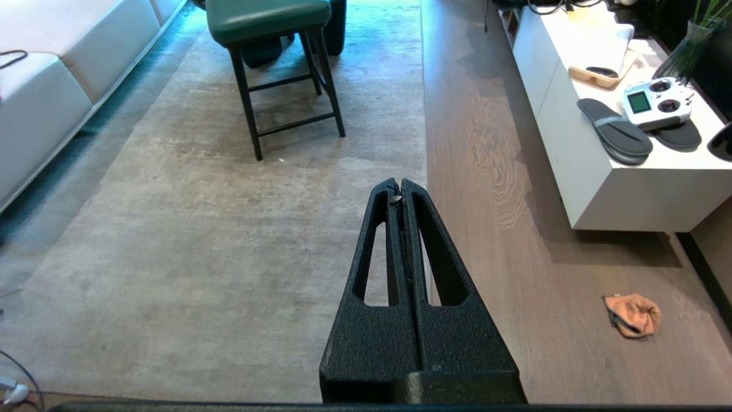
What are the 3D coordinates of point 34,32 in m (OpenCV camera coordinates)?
(-1.525, -0.841, 1.677)

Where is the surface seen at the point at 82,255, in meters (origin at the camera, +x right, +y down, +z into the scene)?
(-1.087, 0.157, 1.398)

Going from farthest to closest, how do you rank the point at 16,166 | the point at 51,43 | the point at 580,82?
the point at 51,43 > the point at 16,166 > the point at 580,82

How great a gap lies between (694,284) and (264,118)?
74.22 inches

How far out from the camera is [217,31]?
3.933 ft

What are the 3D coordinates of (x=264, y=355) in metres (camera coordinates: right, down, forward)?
(-0.315, 0.440, 1.142)

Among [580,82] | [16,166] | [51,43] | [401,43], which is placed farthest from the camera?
[401,43]

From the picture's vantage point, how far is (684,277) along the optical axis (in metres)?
1.23

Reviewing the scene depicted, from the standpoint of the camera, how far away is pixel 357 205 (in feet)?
4.85

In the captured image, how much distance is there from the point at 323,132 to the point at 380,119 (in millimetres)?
288

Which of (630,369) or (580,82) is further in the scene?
(580,82)

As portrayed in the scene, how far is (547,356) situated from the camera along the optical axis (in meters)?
1.10

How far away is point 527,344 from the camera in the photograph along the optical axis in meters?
1.12

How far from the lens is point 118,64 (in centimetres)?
186.4

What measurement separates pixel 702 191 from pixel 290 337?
1.31 meters

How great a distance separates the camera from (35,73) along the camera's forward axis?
146.7 cm

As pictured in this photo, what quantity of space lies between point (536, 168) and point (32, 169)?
6.924 ft

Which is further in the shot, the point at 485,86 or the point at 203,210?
the point at 485,86

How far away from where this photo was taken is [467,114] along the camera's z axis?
1813 millimetres

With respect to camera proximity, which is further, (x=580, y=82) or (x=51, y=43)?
(x=51, y=43)

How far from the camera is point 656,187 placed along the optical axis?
105.9cm

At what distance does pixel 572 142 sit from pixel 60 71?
2077mm

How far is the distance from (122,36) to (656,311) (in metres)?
2.57
